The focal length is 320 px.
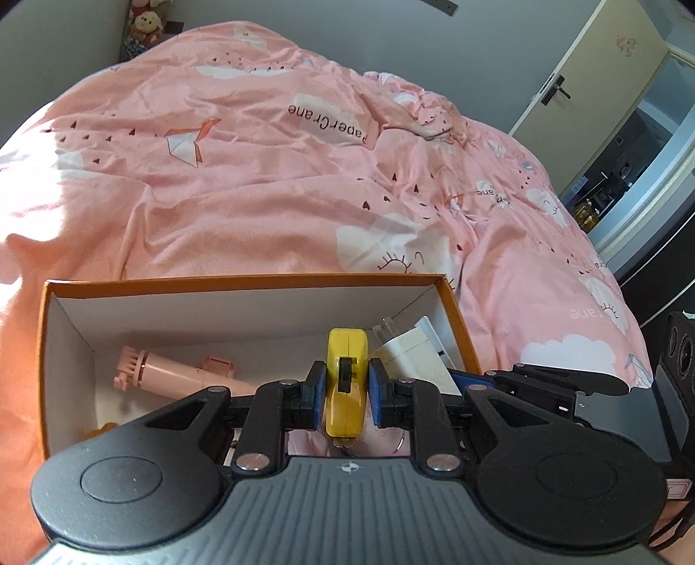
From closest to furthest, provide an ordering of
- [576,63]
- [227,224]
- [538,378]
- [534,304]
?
[538,378]
[227,224]
[534,304]
[576,63]

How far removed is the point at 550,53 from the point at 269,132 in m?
2.078

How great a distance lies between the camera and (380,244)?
15.85 inches

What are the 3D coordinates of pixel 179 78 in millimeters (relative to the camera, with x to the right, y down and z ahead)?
(-346, -432, 484)

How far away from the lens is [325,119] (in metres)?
0.552

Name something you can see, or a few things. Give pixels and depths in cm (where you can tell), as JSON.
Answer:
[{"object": "door", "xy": [595, 78]}, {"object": "pink quilt", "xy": [269, 183], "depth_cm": 37.1}]

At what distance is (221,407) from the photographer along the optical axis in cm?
8.5

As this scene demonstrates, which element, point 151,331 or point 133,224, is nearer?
point 151,331

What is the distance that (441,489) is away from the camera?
5.3 centimetres

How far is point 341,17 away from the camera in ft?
4.456

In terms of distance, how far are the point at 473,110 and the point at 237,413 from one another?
7.384 ft

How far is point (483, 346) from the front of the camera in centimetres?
38.5

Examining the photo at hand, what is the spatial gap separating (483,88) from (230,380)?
218.0cm

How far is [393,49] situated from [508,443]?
6.813 feet

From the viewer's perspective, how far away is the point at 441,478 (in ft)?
0.186

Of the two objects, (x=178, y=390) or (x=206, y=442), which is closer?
(x=206, y=442)

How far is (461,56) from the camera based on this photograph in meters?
1.504

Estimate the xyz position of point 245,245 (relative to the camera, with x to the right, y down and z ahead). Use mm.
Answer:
(-103, -46, 309)
